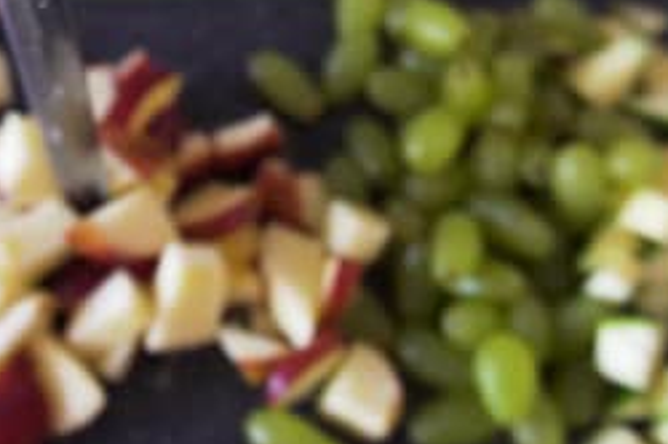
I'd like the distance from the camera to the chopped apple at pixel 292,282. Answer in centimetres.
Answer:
About 45.9 centimetres
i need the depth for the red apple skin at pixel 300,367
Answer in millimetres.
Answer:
About 450 millimetres
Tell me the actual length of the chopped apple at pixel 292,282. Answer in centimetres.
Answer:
About 3.4 centimetres
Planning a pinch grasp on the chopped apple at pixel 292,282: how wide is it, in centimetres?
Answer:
About 1.6 centimetres
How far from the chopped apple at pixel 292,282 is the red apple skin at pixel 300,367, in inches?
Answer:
About 1.0 inches
